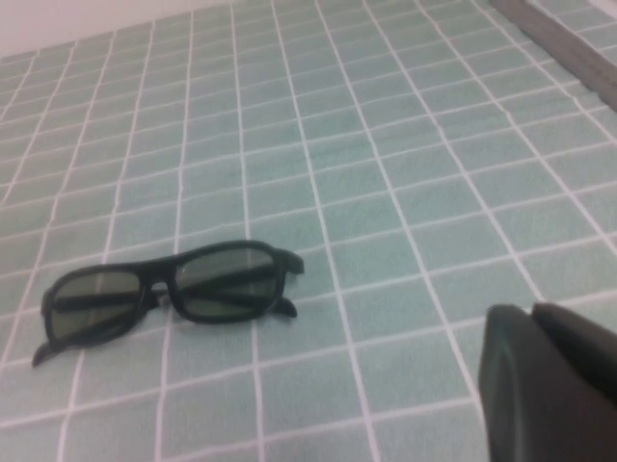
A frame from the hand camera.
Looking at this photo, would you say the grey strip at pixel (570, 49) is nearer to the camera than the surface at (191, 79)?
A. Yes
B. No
A. Yes
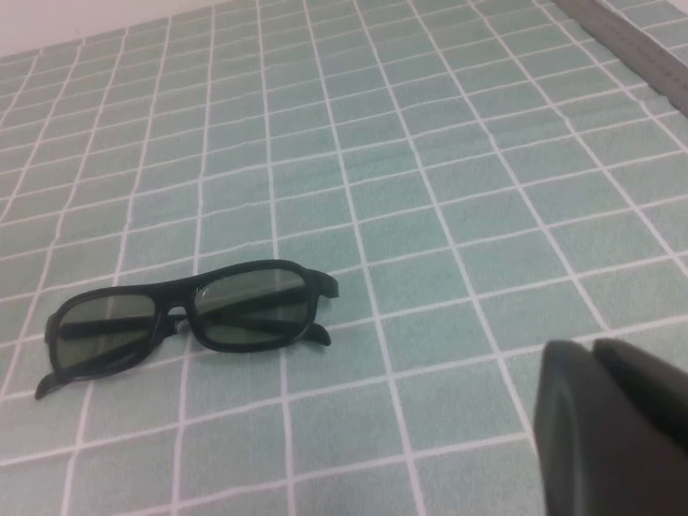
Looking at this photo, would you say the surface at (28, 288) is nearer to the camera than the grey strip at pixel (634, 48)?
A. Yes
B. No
A. Yes
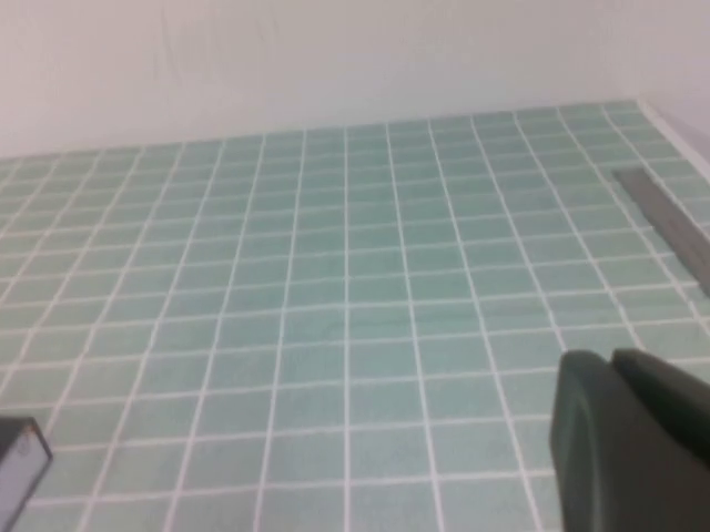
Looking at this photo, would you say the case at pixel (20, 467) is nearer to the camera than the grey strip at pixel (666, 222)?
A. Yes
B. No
A. Yes
